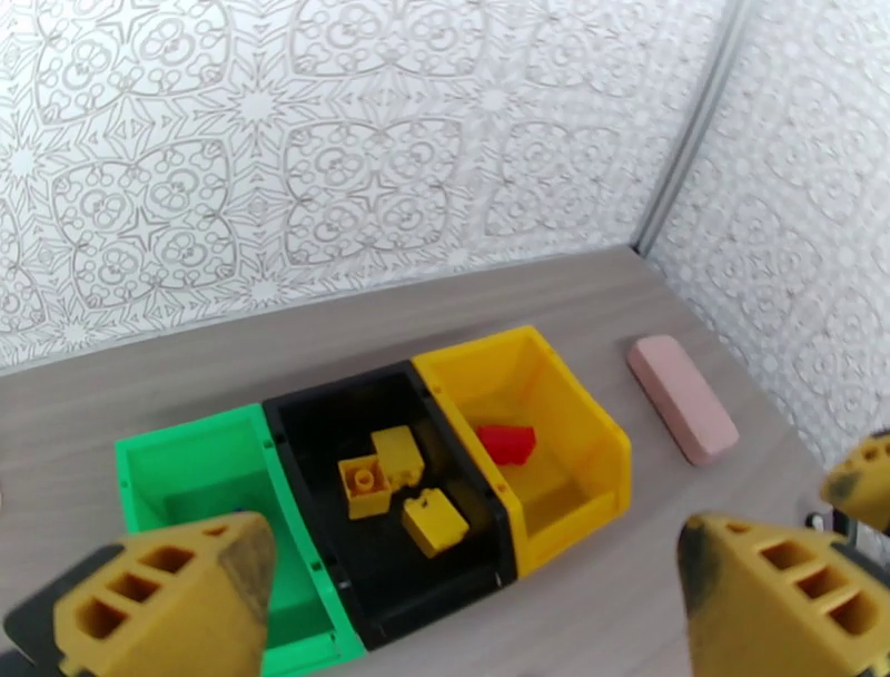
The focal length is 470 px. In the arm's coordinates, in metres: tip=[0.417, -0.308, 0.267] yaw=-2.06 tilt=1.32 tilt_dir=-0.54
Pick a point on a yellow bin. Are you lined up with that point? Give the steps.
Yellow bin: at (502, 379)
Where the gripper would land, going straight down: (383, 657)
Offset right in the image: about 0.085 m
Offset up in the image: about 0.254 m
Image right, in the arm's axes = (cos(yaw), sin(yaw)) = (cos(-2.06), sin(-2.06)) = (-0.470, -0.883)
Image up, in the arm's axes = (-sin(yaw), cos(yaw)) = (0.883, -0.470)
Move = offset right * image right + offset up * image up = 0.085 * (-0.470, -0.883) + 0.254 * (0.883, -0.470) = (0.184, -0.194) m
Target = tip + move = (0.417, -0.308) + (0.184, -0.194) = (0.601, -0.502) m
Distance to move = sqrt(0.184^2 + (-0.194)^2) = 0.267 m
Lined up (within 0.02 m)? 0.267 >= 0.02, so no
